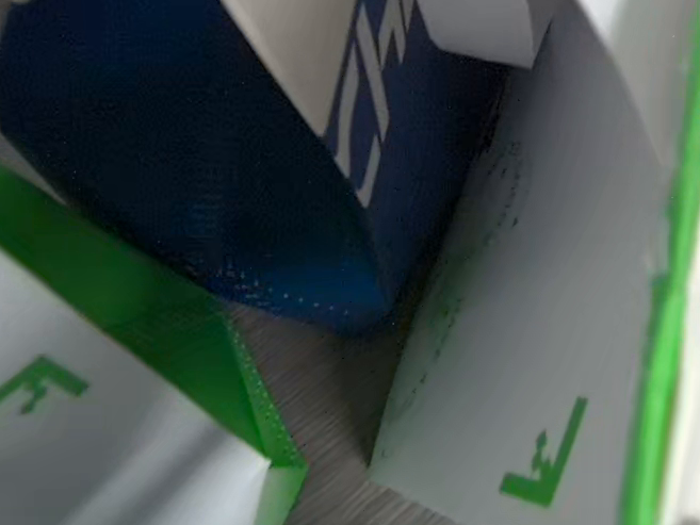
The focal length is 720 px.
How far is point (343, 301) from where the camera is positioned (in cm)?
23.1

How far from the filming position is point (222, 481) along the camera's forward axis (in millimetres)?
186

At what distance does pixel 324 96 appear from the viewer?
0.128 metres

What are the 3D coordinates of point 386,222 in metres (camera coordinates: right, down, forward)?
(0.011, -0.010, 0.185)

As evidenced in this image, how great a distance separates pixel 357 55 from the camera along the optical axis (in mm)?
136

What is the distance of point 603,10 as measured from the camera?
6.0 cm

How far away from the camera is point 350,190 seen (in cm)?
15.7

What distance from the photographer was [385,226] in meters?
0.183

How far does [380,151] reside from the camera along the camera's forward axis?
0.163m

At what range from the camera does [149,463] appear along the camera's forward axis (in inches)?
6.34

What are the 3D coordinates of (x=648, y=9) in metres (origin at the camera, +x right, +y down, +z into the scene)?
(0.029, -0.023, 0.063)
